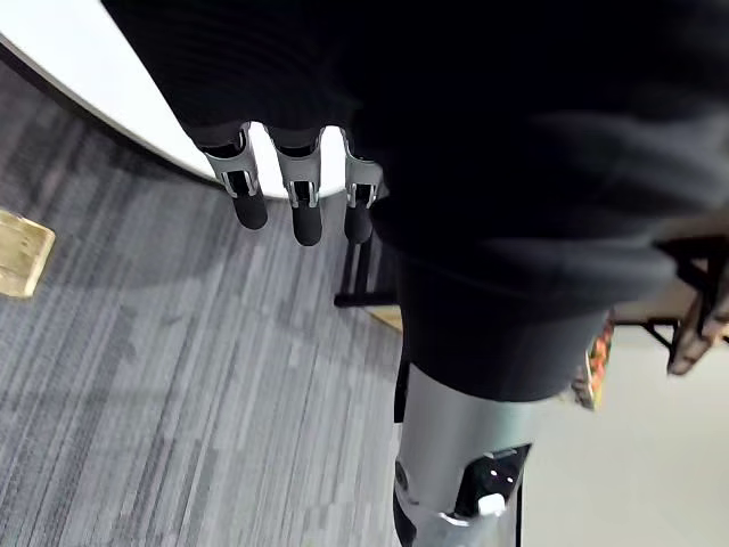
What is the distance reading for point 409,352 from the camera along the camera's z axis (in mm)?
81

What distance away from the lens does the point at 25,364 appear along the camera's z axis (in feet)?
1.544

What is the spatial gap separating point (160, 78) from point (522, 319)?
8.8cm

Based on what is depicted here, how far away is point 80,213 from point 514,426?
684mm

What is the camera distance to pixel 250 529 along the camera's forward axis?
28.97 inches

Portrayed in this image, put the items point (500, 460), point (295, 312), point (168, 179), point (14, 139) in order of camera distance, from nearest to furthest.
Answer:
1. point (500, 460)
2. point (14, 139)
3. point (168, 179)
4. point (295, 312)

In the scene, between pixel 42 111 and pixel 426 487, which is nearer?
pixel 426 487

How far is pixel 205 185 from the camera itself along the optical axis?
2.320ft

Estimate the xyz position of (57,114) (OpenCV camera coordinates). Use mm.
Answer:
(-479, -259, 519)

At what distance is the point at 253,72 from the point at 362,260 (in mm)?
1067

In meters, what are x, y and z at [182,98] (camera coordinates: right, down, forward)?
(-0.044, -0.043, 0.080)

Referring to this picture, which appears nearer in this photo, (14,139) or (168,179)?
(14,139)

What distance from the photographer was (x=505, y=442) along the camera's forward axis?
0.076m

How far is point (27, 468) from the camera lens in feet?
1.518

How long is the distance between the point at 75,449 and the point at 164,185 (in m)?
0.451

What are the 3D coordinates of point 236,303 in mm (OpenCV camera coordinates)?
(-298, 40, 749)

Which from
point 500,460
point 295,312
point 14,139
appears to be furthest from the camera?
point 295,312

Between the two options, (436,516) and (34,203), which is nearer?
(436,516)

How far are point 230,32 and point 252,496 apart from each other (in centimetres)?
88.2

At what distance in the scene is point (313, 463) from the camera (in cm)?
90.4

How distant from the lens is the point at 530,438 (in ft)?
0.259

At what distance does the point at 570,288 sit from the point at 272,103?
0.070m

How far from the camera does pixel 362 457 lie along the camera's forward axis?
1.076 meters
